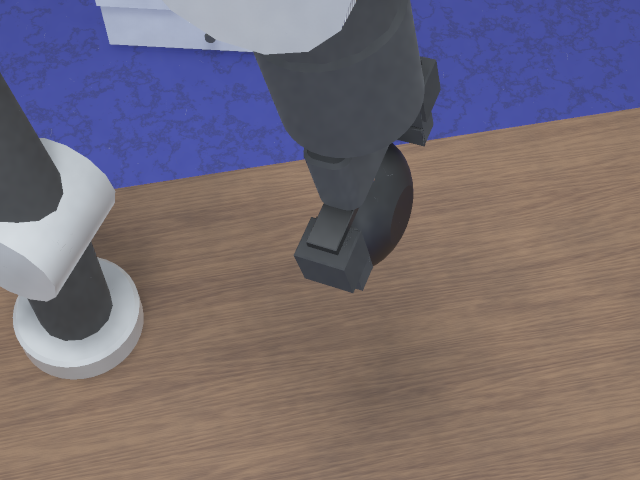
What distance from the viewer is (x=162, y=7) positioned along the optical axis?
2.19 metres

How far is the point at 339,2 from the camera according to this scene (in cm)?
33.4

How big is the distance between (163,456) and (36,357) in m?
0.15

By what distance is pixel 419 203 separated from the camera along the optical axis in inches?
40.35

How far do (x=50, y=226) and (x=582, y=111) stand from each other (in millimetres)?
1732

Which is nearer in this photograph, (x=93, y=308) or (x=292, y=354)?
(x=93, y=308)

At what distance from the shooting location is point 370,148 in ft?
1.51

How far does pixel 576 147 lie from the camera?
106.5 centimetres

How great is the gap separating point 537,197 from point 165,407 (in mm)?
441

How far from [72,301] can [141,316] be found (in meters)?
0.10

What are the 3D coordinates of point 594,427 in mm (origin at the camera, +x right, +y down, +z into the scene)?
(252, 172, 895)

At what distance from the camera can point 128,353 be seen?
3.033 ft

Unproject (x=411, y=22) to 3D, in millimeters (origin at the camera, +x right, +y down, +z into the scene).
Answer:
(40, -95, 427)

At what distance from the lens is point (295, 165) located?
41.34 inches

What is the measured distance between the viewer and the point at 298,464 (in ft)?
2.87

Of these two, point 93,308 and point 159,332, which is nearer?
point 93,308

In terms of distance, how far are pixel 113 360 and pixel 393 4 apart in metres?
0.59

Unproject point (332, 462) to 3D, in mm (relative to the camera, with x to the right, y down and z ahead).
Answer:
(11, 200, 876)

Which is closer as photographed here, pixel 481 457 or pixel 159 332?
pixel 481 457

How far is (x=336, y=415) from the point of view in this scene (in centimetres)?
90.0

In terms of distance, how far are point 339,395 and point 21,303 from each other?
0.31 metres
